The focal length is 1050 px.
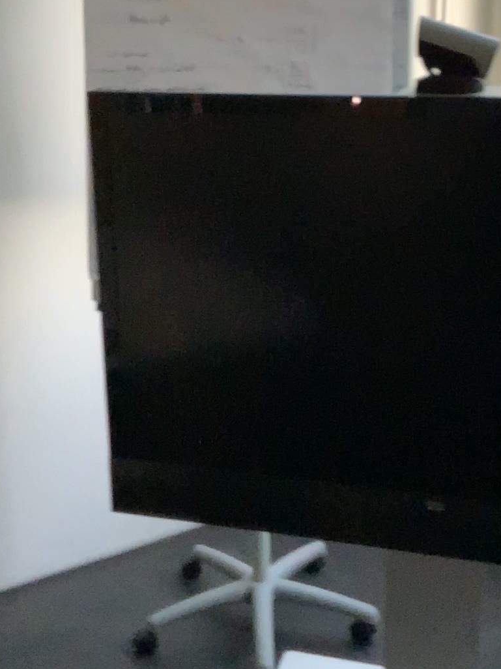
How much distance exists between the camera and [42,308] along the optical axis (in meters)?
2.76

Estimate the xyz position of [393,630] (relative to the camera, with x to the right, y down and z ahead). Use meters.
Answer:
(0.28, 0.57, 2.08)

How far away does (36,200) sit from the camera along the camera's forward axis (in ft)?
8.77

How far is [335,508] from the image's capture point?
198cm

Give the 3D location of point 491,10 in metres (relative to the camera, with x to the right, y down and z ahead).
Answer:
(0.73, -0.99, 3.13)

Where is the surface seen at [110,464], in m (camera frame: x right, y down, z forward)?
(-0.28, 0.26, 2.13)

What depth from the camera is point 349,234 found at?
5.97 feet

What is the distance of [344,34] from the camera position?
7.37ft

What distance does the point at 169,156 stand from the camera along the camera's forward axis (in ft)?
6.13

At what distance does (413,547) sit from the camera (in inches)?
77.5

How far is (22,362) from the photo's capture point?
276 cm

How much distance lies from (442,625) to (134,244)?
93 centimetres

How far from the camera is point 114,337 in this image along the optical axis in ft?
6.65
